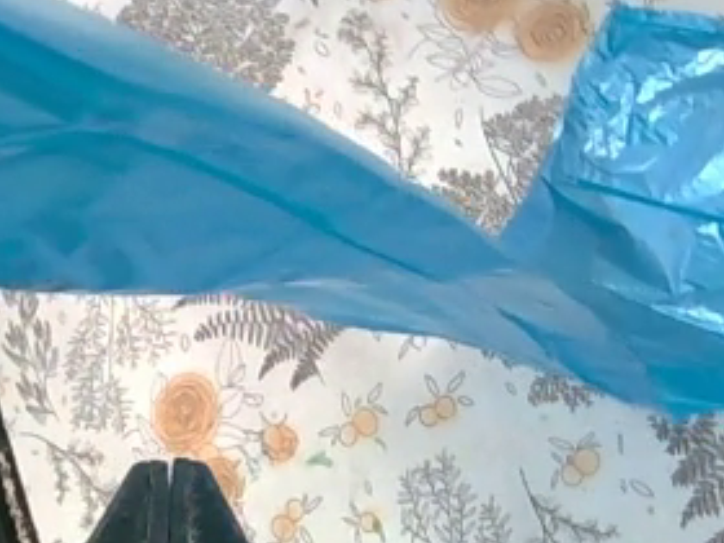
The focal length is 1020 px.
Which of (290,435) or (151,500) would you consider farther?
(290,435)

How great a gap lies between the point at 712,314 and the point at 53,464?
33.0 centimetres

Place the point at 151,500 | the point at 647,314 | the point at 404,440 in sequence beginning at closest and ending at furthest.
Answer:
1. the point at 151,500
2. the point at 647,314
3. the point at 404,440

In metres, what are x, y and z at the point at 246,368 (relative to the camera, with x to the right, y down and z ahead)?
(-0.055, 0.046, 0.482)

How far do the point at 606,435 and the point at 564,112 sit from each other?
13.3cm

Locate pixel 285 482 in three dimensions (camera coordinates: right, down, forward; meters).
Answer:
(-0.035, 0.095, 0.455)

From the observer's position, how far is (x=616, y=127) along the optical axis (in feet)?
1.399

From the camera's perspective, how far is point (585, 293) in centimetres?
41.4

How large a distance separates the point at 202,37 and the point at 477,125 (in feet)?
0.570

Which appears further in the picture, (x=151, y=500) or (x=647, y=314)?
(x=647, y=314)

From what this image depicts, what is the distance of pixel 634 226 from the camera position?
412 mm

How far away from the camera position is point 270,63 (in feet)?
1.722

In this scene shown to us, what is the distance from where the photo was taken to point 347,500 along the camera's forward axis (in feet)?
1.440

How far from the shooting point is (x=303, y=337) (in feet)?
1.547

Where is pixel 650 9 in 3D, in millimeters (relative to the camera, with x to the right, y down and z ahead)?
(112, -103, 437)

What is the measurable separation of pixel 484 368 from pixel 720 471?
95 mm

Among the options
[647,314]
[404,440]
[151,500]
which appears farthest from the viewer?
[404,440]

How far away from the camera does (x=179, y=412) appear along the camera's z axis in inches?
19.41

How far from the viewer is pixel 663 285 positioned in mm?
402

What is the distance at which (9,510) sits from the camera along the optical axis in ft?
1.748

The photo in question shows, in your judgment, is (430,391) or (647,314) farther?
(430,391)

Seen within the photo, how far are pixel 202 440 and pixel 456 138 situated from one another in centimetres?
18.2

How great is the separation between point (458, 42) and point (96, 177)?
0.368m
